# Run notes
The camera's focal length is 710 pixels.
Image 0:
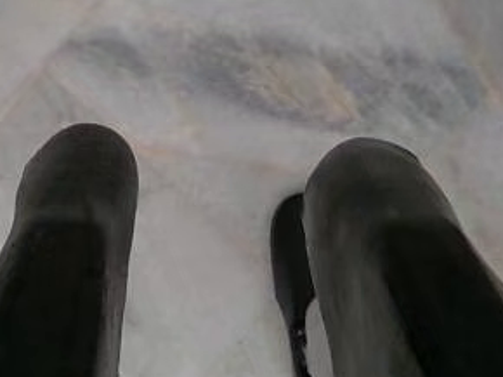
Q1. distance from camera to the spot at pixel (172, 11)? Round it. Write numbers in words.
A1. Sixty-five centimetres.

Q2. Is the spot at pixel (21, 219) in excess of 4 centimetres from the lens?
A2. Yes.

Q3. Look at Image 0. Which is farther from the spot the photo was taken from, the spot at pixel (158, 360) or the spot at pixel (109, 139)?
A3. The spot at pixel (158, 360).

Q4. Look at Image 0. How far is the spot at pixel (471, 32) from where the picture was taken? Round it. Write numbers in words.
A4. Sixty-three centimetres.

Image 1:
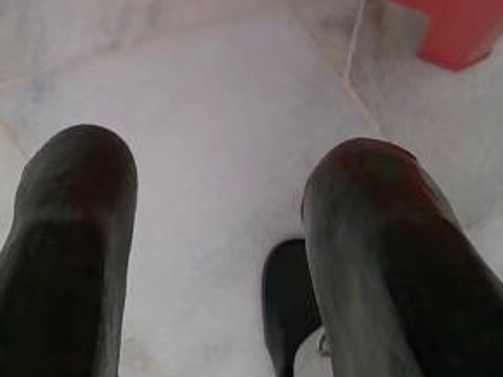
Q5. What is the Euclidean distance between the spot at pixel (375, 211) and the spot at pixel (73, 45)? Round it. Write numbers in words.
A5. Sixty-two centimetres.

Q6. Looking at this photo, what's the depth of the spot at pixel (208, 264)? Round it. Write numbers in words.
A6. Sixty-five centimetres.

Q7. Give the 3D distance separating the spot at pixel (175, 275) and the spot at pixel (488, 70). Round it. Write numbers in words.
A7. Thirty-four centimetres.

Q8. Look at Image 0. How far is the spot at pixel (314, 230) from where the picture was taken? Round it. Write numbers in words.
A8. Ten centimetres.

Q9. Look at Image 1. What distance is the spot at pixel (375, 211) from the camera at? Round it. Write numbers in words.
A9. Eight centimetres.

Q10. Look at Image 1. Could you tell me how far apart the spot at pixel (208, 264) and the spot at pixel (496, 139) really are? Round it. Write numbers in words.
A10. Twenty-eight centimetres.

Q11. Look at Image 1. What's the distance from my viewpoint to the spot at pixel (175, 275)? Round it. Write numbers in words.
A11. Sixty-five centimetres.

